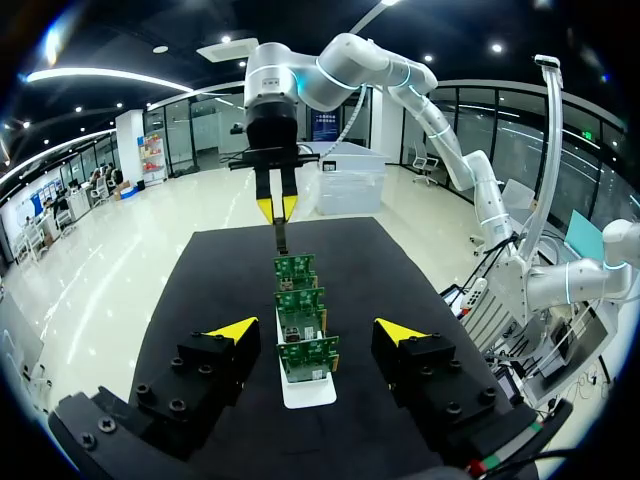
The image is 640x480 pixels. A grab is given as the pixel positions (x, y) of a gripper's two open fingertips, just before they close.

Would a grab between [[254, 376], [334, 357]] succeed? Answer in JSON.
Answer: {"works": false, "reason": "slips"}

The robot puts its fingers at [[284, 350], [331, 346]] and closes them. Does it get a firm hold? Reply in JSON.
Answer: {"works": false, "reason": "too_narrow"}

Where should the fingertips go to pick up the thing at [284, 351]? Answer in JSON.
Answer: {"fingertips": [[268, 358], [345, 340]]}

